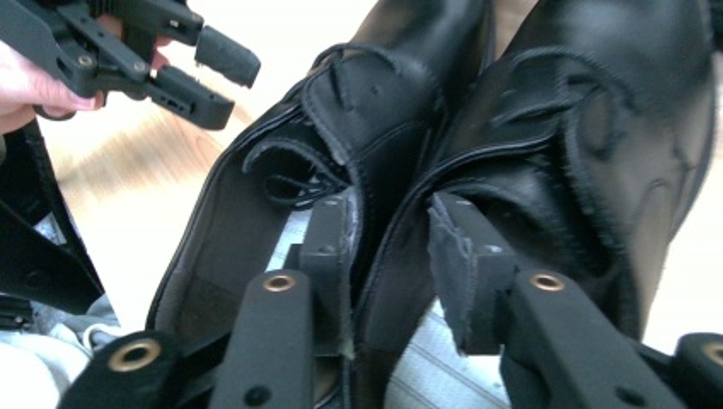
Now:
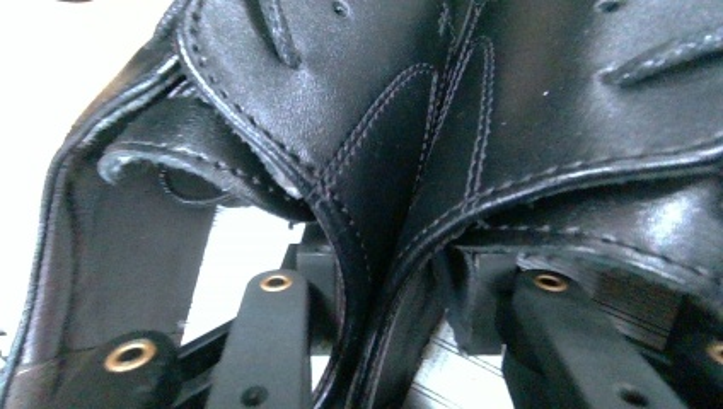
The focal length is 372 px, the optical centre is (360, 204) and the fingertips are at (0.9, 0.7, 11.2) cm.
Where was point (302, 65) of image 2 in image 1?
[353, 110]
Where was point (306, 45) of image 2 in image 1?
[356, 102]
